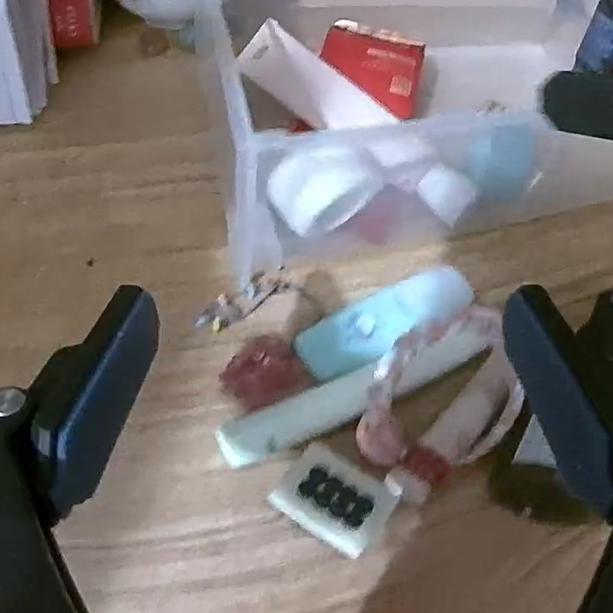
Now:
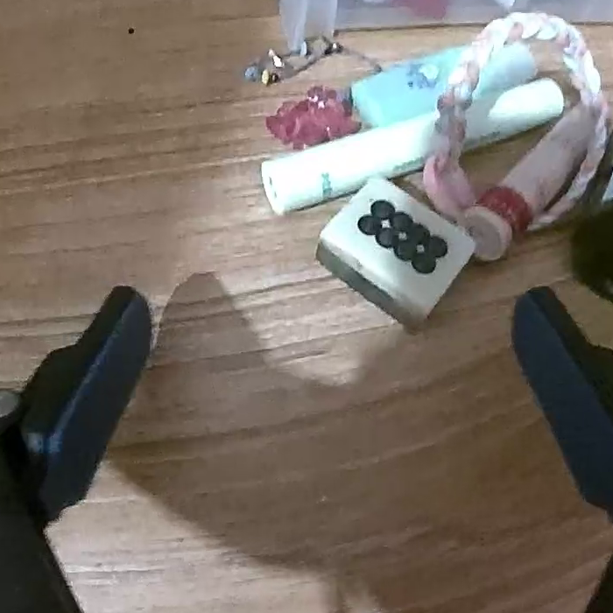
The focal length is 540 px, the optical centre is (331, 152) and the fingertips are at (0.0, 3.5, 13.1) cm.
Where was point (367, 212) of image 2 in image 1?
[306, 478]
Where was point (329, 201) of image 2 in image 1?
[275, 459]
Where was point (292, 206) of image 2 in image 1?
[243, 462]
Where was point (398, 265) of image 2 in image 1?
[332, 521]
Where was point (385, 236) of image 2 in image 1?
[321, 498]
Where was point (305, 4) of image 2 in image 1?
[250, 253]
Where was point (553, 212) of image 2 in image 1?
[474, 453]
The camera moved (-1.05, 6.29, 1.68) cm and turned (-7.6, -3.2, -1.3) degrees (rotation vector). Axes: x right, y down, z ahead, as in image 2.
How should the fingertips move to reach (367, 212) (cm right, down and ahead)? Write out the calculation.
Match in image 1: (306, 478)
Lens distortion: too large to triangulate
Depth by eye ~ 13.7 cm
Right of the camera = (x - centre x) * depth / focal length = (367 - 331) * 13.7 / 540 = 0.9 cm
Down from the camera = (y - centre y) * depth / focal length = (212 - 152) * 13.7 / 540 = 1.5 cm
Offset = (right, down, depth) - fingertips = (0.9, 1.5, 13.7) - (0.0, 3.5, 13.1) = (0.9, -2.0, 0.6) cm
Between the fingers? maybe
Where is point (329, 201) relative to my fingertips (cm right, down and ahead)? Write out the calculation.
Match in image 1: (275, 459)
Lens distortion: too large to triangulate
Depth by eye ~ 15.7 cm
Right of the camera = (x - centre x) * depth / focal length = (329 - 331) * 15.7 / 540 = -0.1 cm
Down from the camera = (y - centre y) * depth / focal length = (201 - 152) * 15.7 / 540 = 1.4 cm
Offset = (right, down, depth) - fingertips = (-0.1, 1.4, 15.7) - (0.0, 3.5, 13.1) = (-0.1, -2.1, 2.6) cm
Between the fingers? no
